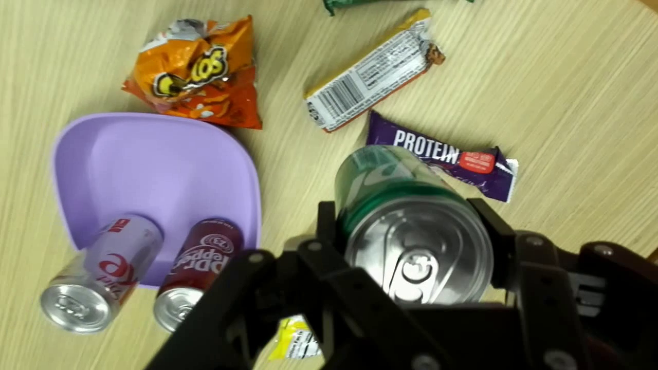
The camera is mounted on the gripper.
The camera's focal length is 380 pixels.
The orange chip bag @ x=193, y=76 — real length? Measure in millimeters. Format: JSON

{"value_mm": 108}

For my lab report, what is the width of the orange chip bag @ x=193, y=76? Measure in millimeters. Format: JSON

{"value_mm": 75}

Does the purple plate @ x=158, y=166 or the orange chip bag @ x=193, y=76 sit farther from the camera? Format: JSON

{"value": "purple plate"}

